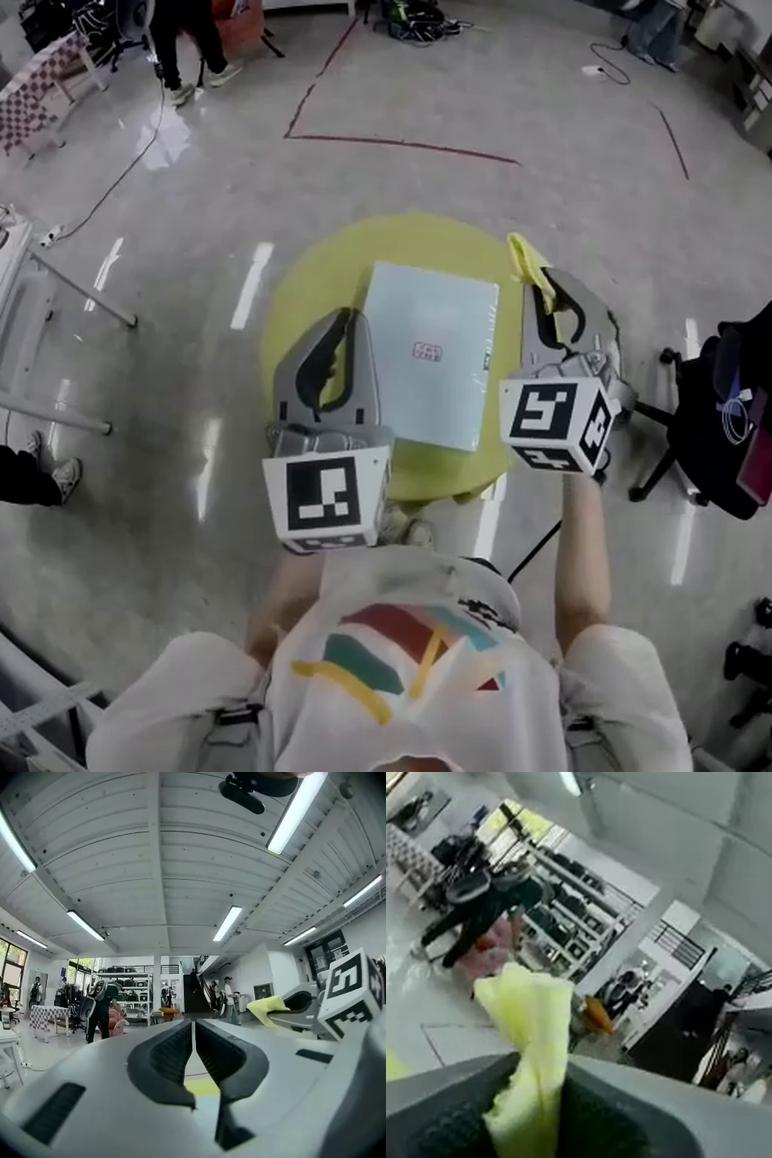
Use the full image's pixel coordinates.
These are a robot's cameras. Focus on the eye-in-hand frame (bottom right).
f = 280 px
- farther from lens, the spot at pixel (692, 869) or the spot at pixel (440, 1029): The spot at pixel (692, 869).
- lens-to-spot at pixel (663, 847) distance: 3.28 m.
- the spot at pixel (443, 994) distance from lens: 2.35 m.
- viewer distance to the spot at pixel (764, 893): 2.60 m.
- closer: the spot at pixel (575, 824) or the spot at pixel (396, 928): The spot at pixel (396, 928).
